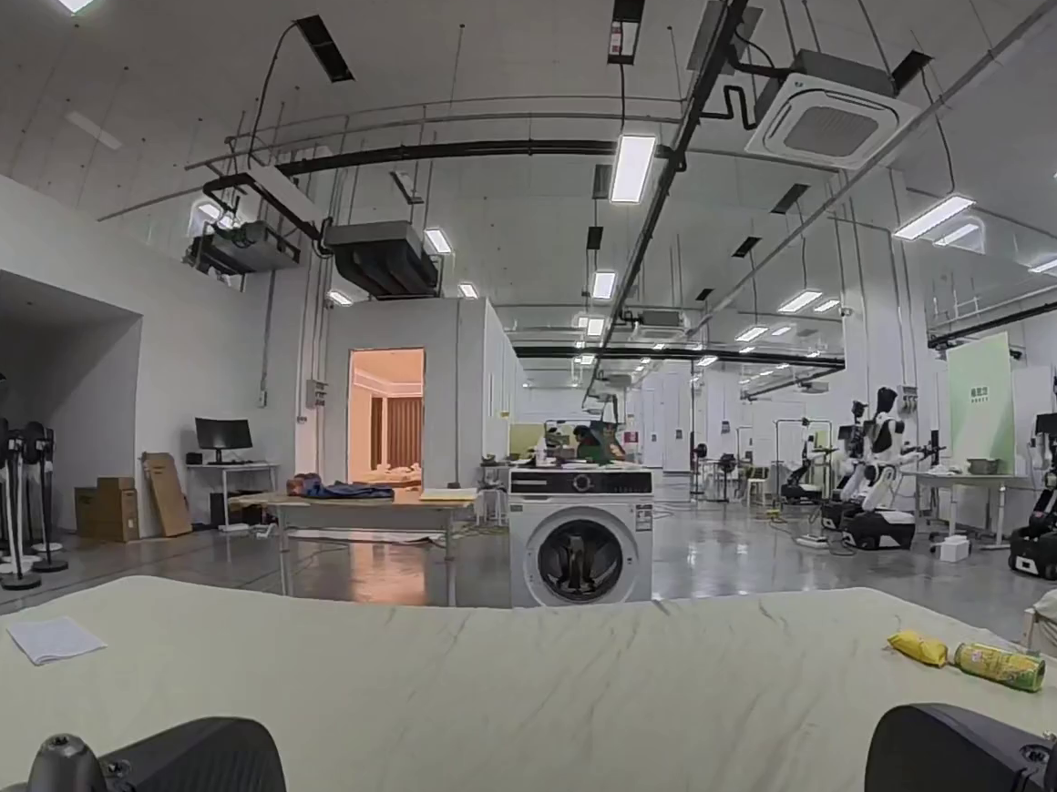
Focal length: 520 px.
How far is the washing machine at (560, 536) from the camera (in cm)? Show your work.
Real size ≈ 58.5 cm
Endpoints: (509, 536), (651, 536)
Size in pixels = 651 - 509 = 142 px
Depth = focal length × real size / size in pixels = 520 × 58.5 / 142 = 214.2 cm
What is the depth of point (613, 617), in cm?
105.8
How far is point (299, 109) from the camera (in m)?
4.967
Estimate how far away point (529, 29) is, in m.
4.156
